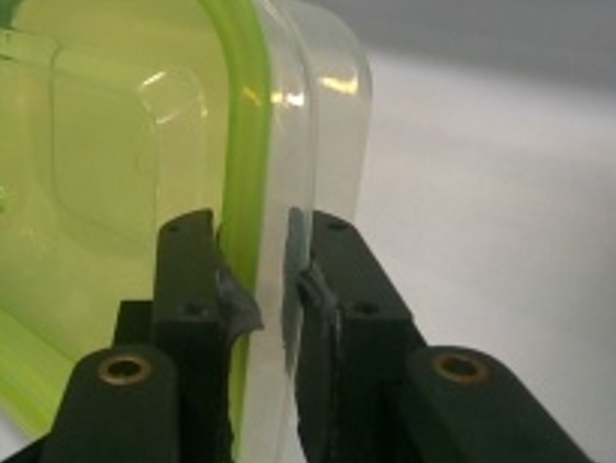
What depth does the camera see the spot at pixel <268, 217> at? No need to be exact.
=> about 0.08 metres
quick check: the spot at pixel <608, 308> or the spot at pixel <557, 31> closer to cam?
=> the spot at pixel <608, 308>
I'd like the distance from the camera to the spot at pixel <575, 148>. No need to be exact.
=> about 0.22 metres
Could you work out the distance between the spot at pixel <557, 31> and the spot at pixel <605, 76>? No need to be exact.
=> about 0.03 metres
